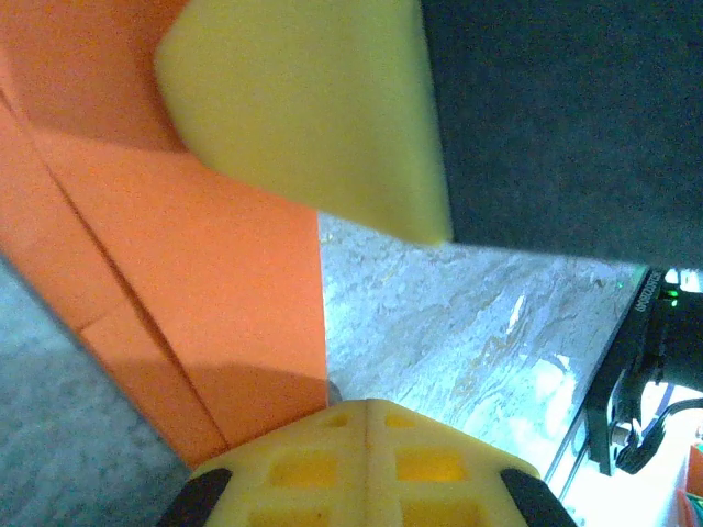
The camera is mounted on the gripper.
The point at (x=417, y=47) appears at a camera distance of 3.4 centimeters.
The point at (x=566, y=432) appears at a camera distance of 20.9 centimeters.
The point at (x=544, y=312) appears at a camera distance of 16.7 centimeters.
